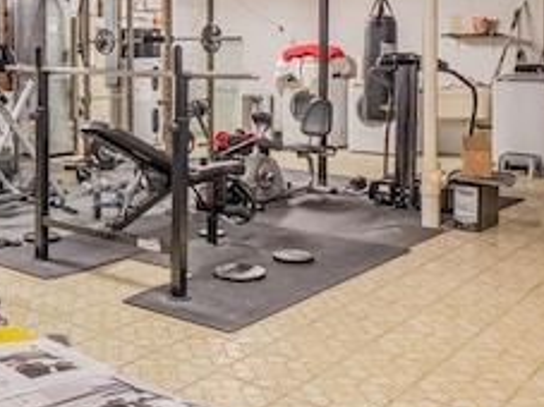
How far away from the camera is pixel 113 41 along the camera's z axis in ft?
29.6

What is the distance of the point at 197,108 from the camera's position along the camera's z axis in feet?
25.8

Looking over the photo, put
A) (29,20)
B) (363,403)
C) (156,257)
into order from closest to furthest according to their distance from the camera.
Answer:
(363,403), (156,257), (29,20)

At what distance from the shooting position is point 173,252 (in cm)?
436

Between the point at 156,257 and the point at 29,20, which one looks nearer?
the point at 156,257

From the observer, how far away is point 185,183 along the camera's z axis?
4396mm

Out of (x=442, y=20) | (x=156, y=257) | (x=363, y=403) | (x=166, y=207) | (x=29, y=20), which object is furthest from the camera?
(x=442, y=20)

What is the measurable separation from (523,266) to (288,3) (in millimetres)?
7286

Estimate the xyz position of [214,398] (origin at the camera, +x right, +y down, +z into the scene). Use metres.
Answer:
(-0.23, 0.74, 3.14)

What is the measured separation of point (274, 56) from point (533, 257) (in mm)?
6980

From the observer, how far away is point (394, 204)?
23.4 feet

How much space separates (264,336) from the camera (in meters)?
3.86

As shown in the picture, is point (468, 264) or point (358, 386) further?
point (468, 264)

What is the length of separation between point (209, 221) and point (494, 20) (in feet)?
21.2

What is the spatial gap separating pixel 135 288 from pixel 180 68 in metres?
1.27

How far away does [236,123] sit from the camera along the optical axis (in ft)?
39.1

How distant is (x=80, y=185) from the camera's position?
7.55 metres

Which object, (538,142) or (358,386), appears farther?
(538,142)

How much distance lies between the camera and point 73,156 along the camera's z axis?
969cm

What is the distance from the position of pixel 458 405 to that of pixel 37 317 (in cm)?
201

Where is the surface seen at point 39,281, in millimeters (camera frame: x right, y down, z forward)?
(-1359, 454, 4578)

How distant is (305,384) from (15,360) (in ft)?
4.33

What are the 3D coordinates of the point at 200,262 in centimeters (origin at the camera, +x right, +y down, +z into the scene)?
(-47, 37, 512)
